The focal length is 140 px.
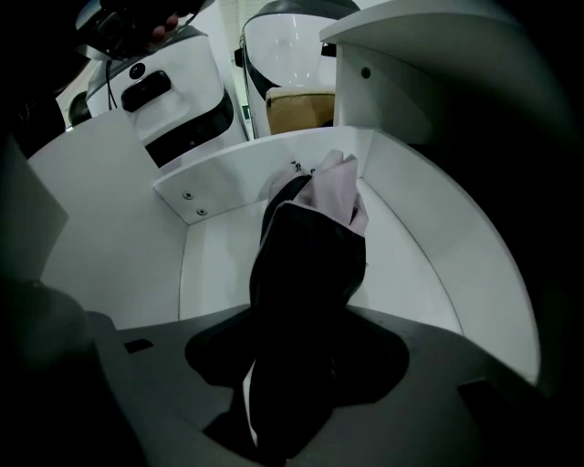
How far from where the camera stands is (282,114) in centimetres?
23.5

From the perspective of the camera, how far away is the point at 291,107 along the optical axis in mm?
229

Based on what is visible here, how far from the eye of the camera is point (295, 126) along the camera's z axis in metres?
0.25

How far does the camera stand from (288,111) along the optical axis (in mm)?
232

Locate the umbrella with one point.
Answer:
(306,247)
